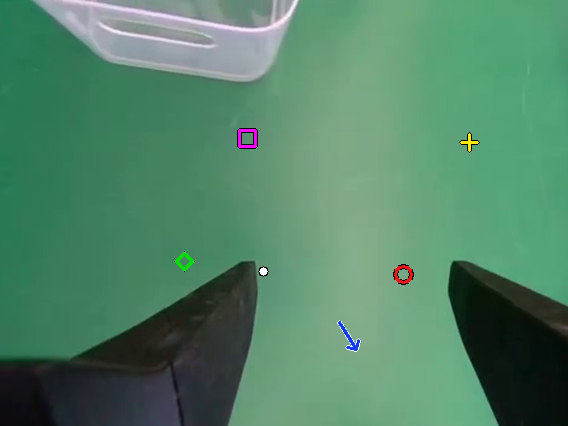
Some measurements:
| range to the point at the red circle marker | 26.8 centimetres. |
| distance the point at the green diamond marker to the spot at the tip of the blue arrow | 12.7 centimetres. |
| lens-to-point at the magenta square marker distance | 26.7 centimetres. |
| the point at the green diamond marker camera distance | 25.7 centimetres. |
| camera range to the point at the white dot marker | 26.0 centimetres. |
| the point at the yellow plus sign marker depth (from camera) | 28.1 centimetres. |
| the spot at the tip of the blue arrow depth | 26.1 centimetres. |
